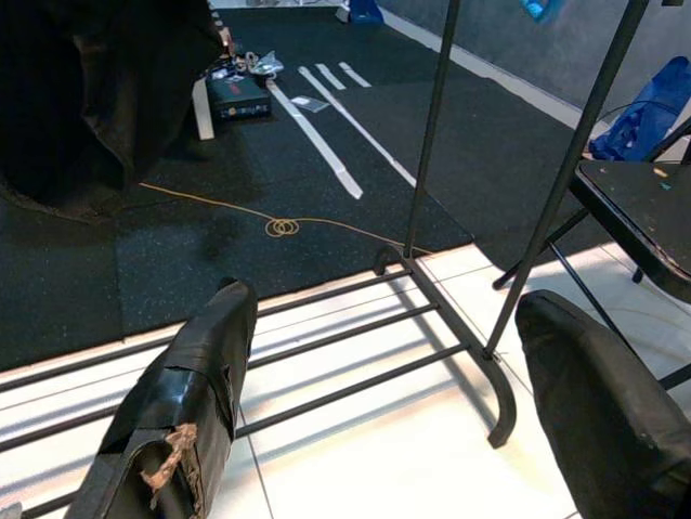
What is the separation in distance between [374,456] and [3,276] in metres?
0.887

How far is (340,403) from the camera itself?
0.817m

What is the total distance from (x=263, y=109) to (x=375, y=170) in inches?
20.15

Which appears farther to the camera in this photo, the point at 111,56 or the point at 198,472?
the point at 111,56

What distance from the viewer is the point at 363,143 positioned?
149.5 cm

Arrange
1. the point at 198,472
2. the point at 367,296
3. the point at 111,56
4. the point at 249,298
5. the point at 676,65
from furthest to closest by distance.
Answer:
1. the point at 676,65
2. the point at 367,296
3. the point at 111,56
4. the point at 249,298
5. the point at 198,472

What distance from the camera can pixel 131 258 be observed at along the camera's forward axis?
102.8cm

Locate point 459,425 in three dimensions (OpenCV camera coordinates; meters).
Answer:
(0.210, 0.304, 0.798)

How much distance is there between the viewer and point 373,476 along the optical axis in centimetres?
72.2

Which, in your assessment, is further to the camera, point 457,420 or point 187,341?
point 457,420

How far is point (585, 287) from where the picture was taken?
0.915 m

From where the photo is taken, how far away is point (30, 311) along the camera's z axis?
2.958ft

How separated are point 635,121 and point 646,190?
0.848 m

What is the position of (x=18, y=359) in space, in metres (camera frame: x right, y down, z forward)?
(-0.618, 0.189, 0.824)

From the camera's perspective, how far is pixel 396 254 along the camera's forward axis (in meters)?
0.957

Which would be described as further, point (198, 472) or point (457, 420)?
point (457, 420)

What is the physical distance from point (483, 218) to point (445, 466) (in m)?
0.729

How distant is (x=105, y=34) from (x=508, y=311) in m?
0.655

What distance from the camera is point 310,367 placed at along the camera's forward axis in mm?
868

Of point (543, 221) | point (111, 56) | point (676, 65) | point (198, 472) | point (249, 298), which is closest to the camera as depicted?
point (198, 472)

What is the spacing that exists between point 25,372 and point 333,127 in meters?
1.163

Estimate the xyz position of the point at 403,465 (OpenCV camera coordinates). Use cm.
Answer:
(9.8, 34.9, 73.8)

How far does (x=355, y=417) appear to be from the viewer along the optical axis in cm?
79.8
